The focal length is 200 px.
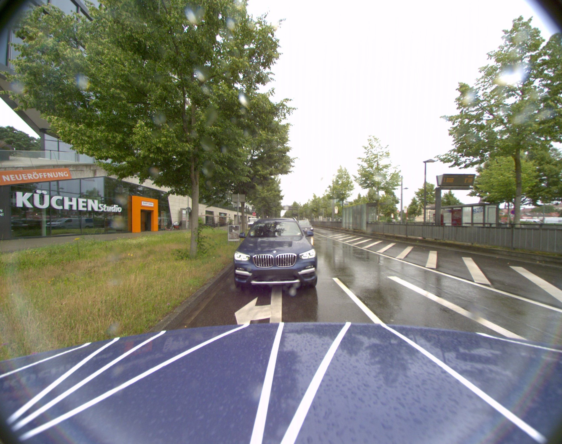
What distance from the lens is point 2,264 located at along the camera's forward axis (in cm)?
594

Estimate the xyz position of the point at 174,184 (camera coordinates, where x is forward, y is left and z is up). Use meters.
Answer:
(7.06, 3.84, 1.42)

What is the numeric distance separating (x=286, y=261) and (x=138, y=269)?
466cm

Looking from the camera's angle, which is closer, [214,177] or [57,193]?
[214,177]

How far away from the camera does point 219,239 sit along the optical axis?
13896mm

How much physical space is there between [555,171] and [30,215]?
197 ft

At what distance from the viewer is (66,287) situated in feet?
13.8

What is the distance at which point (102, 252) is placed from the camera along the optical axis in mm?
8029

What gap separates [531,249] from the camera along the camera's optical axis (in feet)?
20.9

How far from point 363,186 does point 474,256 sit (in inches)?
387

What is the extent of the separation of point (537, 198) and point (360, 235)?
24186 millimetres

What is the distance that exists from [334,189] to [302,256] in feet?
81.5

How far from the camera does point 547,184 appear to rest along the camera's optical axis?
2367 centimetres

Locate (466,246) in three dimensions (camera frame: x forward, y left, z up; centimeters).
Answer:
(868, -811, -97)

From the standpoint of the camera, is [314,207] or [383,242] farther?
[314,207]

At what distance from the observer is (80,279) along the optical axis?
192 inches

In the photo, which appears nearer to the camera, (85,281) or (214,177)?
(85,281)

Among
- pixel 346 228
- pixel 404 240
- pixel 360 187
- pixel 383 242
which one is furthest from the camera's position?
pixel 346 228

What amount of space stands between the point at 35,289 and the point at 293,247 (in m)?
5.55

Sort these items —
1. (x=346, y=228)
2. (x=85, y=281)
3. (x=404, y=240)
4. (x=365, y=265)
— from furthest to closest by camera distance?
(x=346, y=228)
(x=404, y=240)
(x=365, y=265)
(x=85, y=281)

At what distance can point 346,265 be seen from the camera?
7.20 metres

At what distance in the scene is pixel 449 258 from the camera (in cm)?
810

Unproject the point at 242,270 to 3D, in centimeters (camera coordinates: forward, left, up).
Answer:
(392, 78, -93)
